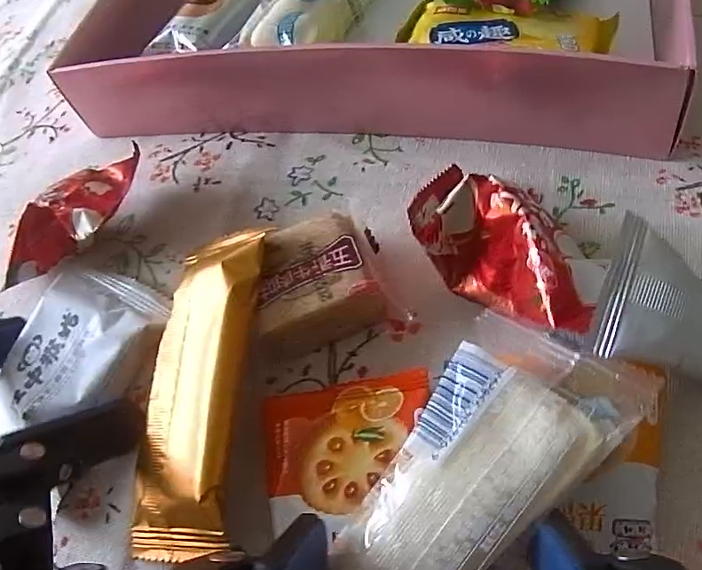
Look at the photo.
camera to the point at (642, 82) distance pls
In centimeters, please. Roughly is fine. 19 cm.
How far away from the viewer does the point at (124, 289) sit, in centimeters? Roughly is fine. 23 cm.
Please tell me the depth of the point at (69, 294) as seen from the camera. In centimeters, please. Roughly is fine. 22 cm.
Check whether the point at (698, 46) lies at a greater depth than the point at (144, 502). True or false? True.
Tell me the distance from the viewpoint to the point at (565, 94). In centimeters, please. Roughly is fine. 20 cm.
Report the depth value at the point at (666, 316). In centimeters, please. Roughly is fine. 16 cm.
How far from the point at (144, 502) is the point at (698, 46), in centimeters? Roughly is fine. 27 cm.
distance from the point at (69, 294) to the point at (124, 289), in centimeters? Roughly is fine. 2 cm.
